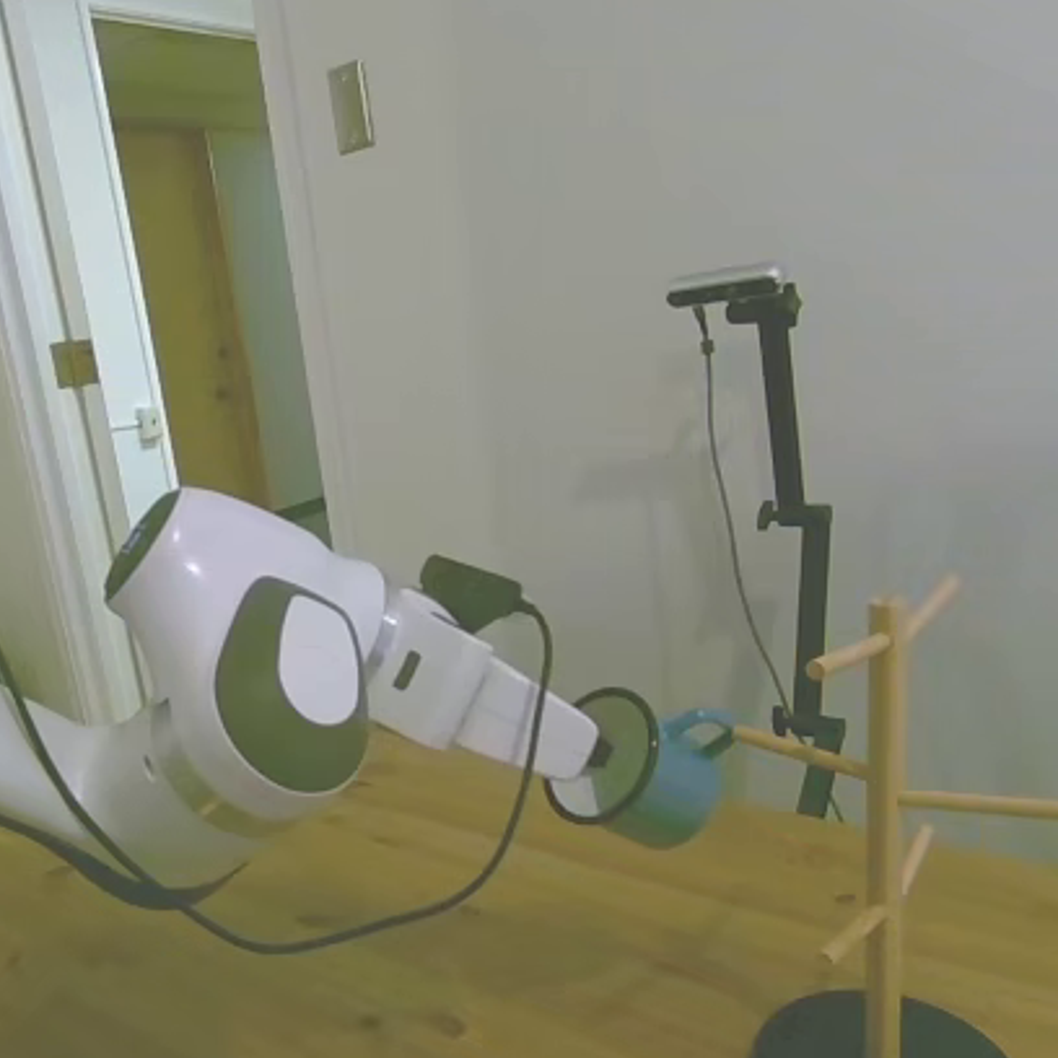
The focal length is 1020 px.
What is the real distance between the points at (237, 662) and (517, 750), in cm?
16.6
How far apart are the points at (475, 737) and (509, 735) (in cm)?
1.8
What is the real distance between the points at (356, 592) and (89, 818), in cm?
17.8
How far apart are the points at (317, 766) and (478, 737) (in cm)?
11.0
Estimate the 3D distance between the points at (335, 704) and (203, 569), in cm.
9.4
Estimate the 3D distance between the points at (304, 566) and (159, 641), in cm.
8.7
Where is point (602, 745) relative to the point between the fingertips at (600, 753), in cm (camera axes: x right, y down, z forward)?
0.0, -0.7, -1.1
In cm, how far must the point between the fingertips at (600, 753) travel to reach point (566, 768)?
14.9
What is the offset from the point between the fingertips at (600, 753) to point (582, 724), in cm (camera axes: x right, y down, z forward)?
-3.8, -3.9, -14.2
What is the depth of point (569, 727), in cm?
54.8
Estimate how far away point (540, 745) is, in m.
0.542
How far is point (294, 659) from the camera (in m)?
0.468
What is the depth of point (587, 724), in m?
0.552
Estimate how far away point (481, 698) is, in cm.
53.8
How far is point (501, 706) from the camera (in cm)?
53.5
